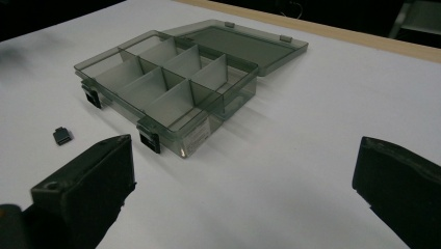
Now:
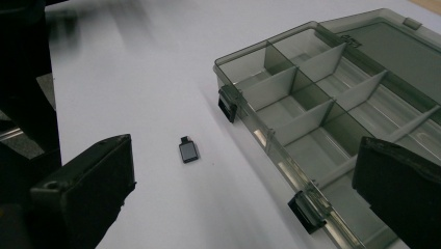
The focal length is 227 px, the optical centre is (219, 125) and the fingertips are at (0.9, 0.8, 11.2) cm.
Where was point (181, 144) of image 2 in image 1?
[55, 132]
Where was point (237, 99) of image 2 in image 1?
[94, 85]
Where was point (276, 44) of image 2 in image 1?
[128, 49]
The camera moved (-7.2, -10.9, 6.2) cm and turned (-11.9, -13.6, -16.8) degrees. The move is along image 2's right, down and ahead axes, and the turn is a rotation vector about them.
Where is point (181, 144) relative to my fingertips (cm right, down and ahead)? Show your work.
In image 1: (55, 132)
Lens distortion: small
Without the rotation = (55, 132) rotated by (11.9, 13.6, 16.8) degrees = (133, 51)
Disparity in y = 51 - 144 = -93 px
Pixels from centre = 51 - 125 = -74 px
Depth = (focal length * move down - pixels from centre * move ahead) / disparity = (227 * (-10.9) - (-74) * 6.2) / (-93) = (-2474.3 - (-458.8)) / (-93) = -2015.5 / (-93) = 21.7 cm
Right of the camera = (x - centre x) * depth / focal length = (181 - 219) * 21.7 / 227 = -3.6 cm
Down from the camera = (y - centre y) * depth / focal length = (144 - 125) * 21.7 / 227 = 1.8 cm
From the fingertips = (right, down, depth) - fingertips = (-3.6, 1.8, 21.7) - (0.9, 0.8, 11.2) = (-4.5, 1.0, 10.5) cm
Would the fingertips close on that exact spot? no
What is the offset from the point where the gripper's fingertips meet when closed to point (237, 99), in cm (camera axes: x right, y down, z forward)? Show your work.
In image 1: (94, 85)
Lens distortion: small
Without the rotation = (94, 85) rotated by (11.9, 13.6, 16.8) degrees = (173, 13)
Disparity in y = 13 - 99 = -86 px
Pixels from centre = 13 - 125 = -112 px
Depth = (focal length * move down - pixels from centre * move ahead) / disparity = (227 * (-10.9) - (-112) * 6.2) / (-86) = (-2474.3 - (-694.4)) / (-86) = -1779.9 / (-86) = 20.7 cm
Right of the camera = (x - centre x) * depth / focal length = (237 - 219) * 20.7 / 227 = 1.6 cm
Down from the camera = (y - centre y) * depth / focal length = (99 - 125) * 20.7 / 227 = -2.4 cm
From the fingertips = (right, down, depth) - fingertips = (1.6, -2.4, 20.7) - (0.9, 0.8, 11.2) = (0.7, -3.2, 9.5) cm
Would the fingertips close on that exact spot? no
